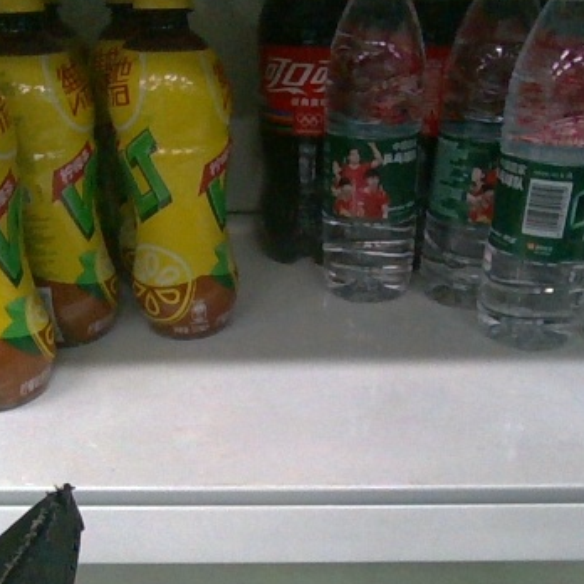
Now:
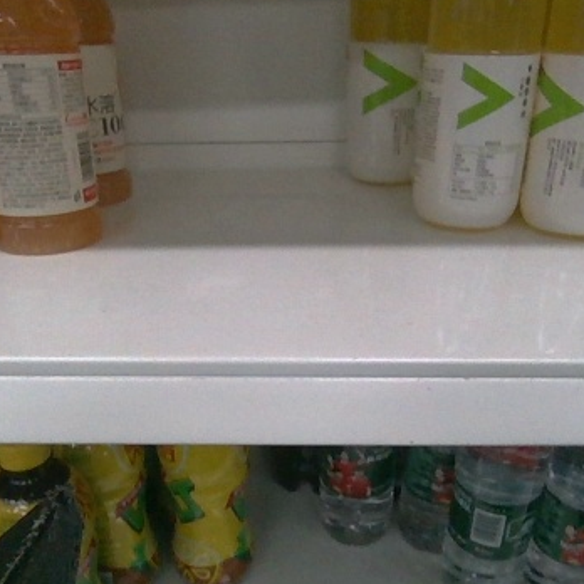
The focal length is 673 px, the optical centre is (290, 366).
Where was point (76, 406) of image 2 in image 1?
out of view
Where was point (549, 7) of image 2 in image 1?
out of view
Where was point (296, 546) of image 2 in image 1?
[293, 302]
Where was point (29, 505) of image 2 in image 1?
out of view
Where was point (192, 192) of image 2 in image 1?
out of view
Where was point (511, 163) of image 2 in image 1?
out of view
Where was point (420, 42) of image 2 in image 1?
out of view
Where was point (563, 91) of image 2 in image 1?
out of view
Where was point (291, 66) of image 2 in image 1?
out of view
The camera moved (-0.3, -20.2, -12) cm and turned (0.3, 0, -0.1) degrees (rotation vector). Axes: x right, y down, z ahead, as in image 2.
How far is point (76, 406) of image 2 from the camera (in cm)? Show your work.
Match in image 1: out of view, so can't triangulate
Depth: about 27.8 cm
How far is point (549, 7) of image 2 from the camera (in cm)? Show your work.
Match in image 1: out of view, so can't triangulate
Depth: about 36.0 cm
